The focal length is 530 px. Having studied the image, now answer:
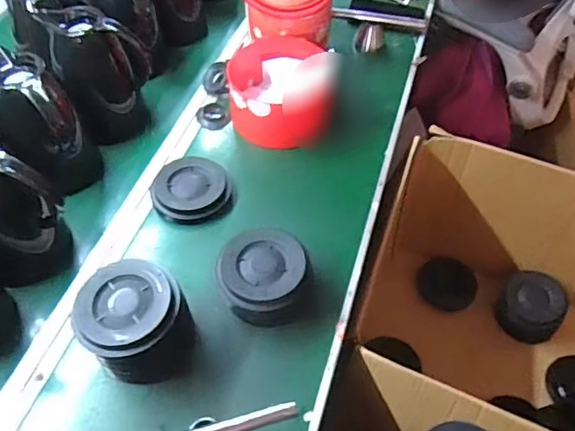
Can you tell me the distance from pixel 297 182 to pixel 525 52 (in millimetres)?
745

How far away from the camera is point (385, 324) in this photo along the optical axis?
1.153 meters

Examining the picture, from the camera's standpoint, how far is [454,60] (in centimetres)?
133.5

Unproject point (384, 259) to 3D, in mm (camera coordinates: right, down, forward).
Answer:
(217, 98, 1176)

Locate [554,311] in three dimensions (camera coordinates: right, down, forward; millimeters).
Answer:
(525, 190, 1036)

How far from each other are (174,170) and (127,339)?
31.6 cm

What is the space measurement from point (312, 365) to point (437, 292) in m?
0.582

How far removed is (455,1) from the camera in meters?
1.301

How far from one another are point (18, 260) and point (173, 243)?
0.209 meters

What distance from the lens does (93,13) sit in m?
0.803

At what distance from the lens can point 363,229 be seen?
79.4cm

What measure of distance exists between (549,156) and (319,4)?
3.265ft

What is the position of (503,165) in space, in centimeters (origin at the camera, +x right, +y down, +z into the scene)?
(39.3, -9.1, 95.9)

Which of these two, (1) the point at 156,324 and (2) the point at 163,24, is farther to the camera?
(2) the point at 163,24

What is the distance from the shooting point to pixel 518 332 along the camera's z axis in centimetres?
107.5

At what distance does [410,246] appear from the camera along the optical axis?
46.44 inches

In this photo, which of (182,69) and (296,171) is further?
(182,69)

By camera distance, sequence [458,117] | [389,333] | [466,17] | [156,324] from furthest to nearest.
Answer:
1. [458,117]
2. [466,17]
3. [389,333]
4. [156,324]

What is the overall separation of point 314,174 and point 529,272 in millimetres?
512

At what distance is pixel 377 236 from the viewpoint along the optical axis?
0.795 meters

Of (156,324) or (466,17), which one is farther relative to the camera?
(466,17)

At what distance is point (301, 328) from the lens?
2.301ft

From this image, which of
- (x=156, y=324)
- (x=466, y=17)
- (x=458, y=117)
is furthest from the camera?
(x=458, y=117)
